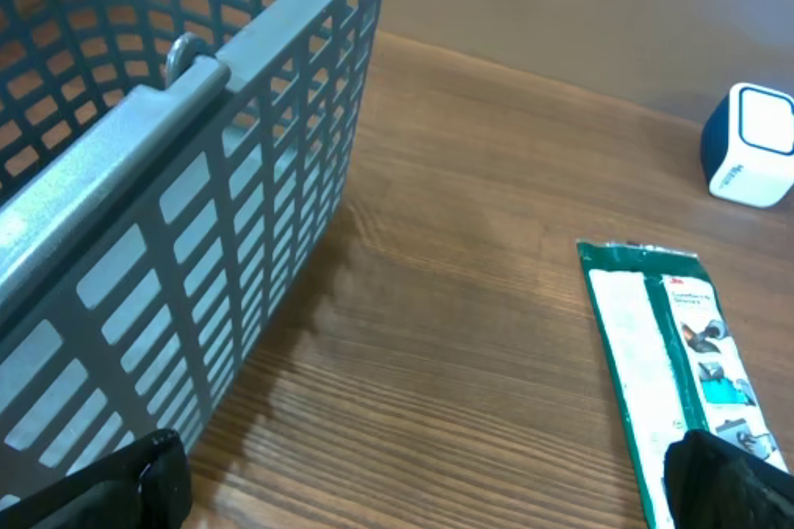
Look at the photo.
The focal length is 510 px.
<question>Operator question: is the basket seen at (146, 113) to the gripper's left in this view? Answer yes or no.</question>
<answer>Yes</answer>
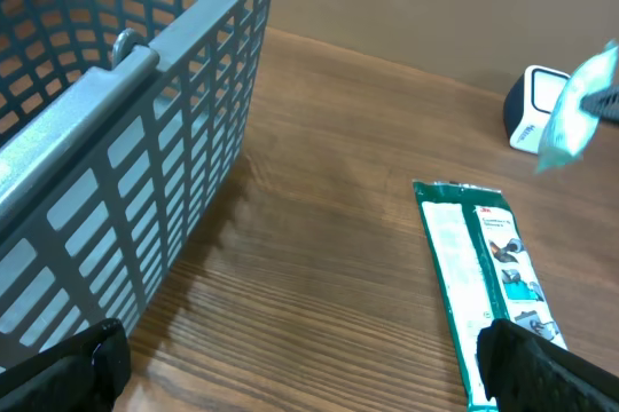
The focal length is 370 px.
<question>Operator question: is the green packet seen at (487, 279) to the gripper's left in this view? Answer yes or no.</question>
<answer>No</answer>
